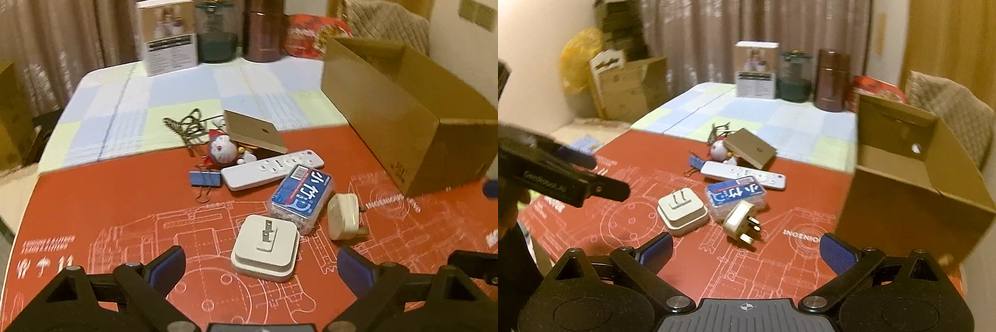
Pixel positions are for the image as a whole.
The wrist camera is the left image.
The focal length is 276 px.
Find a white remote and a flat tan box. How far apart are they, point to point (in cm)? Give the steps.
White remote: at (273, 170), depth ≈ 36.5 cm
Flat tan box: at (256, 132), depth ≈ 39.6 cm
Offset in the image plane ≈ 6.1 cm
Depth offset = 39.6 - 36.5 = 3.1 cm
Total distance = √(offset in the image plane² + depth offset²) = √(6.1² + 3.1²) = 6.8 cm
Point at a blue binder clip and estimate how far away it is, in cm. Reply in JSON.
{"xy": [205, 180], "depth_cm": 35.4}
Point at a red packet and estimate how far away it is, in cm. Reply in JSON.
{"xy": [315, 33], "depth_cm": 67.5}
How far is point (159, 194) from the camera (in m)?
0.346
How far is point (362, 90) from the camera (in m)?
0.413
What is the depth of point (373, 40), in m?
0.507
